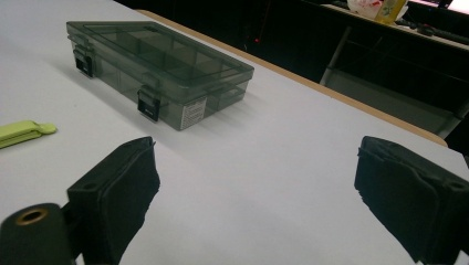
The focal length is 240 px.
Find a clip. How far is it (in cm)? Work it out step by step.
Location: (25, 133)
Edges: (23, 120), (29, 139)
Size in the image = sqrt((29 - 23)^2 + (139 - 120)^2) = 20 px
True size ≈ 1.6 cm
Depth = focal length * true size / size in the image = 240 * 1.6 / 20 = 19.2 cm
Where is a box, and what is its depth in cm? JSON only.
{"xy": [157, 69], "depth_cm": 23.8}
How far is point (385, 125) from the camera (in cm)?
38.1
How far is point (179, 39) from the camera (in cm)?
36.1
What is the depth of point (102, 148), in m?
0.206
